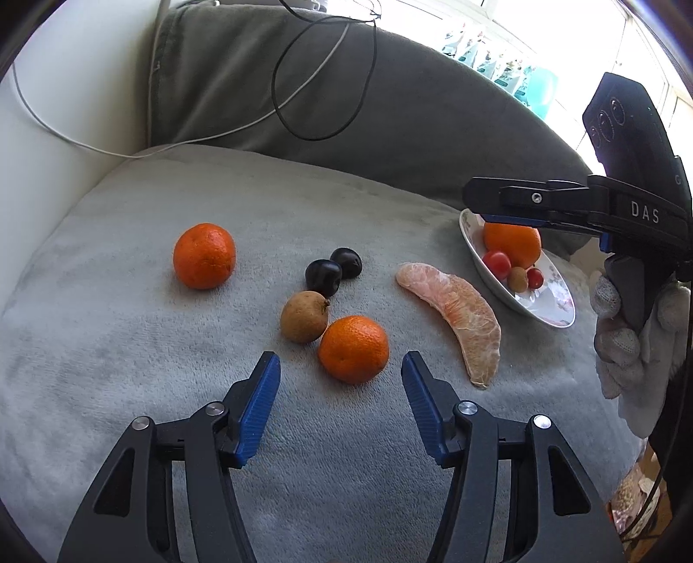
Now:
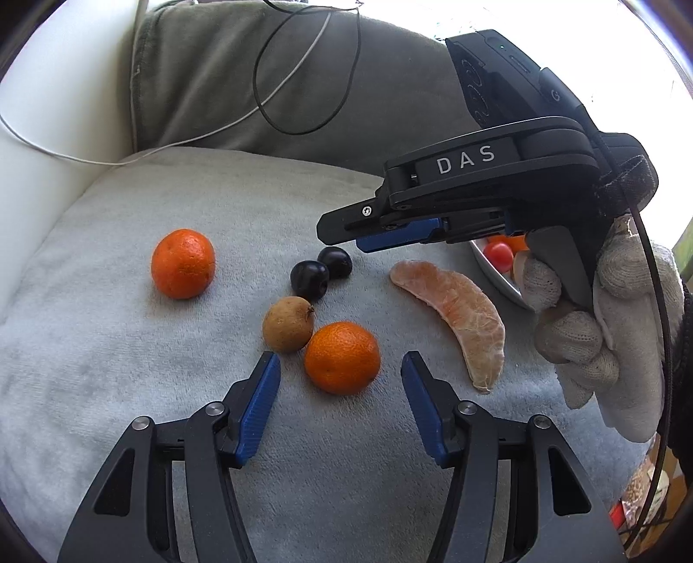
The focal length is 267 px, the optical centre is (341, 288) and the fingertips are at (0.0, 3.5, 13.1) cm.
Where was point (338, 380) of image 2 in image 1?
[350, 367]
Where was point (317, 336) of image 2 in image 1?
[332, 327]
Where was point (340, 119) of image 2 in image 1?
[353, 127]
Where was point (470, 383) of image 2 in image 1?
[467, 379]
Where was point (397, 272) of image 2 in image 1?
[403, 274]
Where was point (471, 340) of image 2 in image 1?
[470, 339]
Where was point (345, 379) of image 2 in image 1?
[357, 366]
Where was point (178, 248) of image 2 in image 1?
[203, 240]
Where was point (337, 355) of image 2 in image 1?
[351, 344]
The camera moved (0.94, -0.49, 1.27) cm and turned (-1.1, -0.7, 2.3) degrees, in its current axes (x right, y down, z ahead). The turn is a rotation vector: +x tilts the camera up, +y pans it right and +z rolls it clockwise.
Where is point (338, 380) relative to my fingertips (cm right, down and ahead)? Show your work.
Same point in image 1: (350, 367)
Lens distortion: too large to triangulate
Depth ≈ 11.3 cm
Right of the camera = (x - centre x) * depth / focal length = (338 - 341) * 11.3 / 267 = -0.1 cm
Down from the camera = (y - centre y) * depth / focal length = (380 - 288) * 11.3 / 267 = 3.9 cm
Offset = (right, down, depth) - fingertips = (-0.1, 3.9, 11.3) - (0.0, 3.5, 13.1) = (-0.1, 0.4, -1.8) cm
Between the fingers? yes
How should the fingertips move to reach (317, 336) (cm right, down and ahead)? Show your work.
Same point in image 1: (332, 327)
Lens distortion: small
Corrected for the turn = (332, 327) rotated by (1.1, 0.7, -2.3) degrees = (337, 322)
Parallax in x = 337 - 317 = 20 px
Pixels from centre = 337 - 341 = -4 px
Depth = (focal length * move right - pixels from centre * move ahead) / parallax = (267 * 0.94 - (-4) * 1.27) / 20 = (250.98 - (-5.08)) / 20 = 256.06 / 20 = 12.8 cm
Right of the camera = (x - centre x) * depth / focal length = (317 - 341) * 12.8 / 267 = -1.2 cm
Down from the camera = (y - centre y) * depth / focal length = (336 - 288) * 12.8 / 267 = 2.3 cm
Offset = (right, down, depth) - fingertips = (-1.2, 2.3, 12.8) - (0.0, 3.5, 13.1) = (-1.2, -1.2, -0.3) cm
Between the fingers? maybe
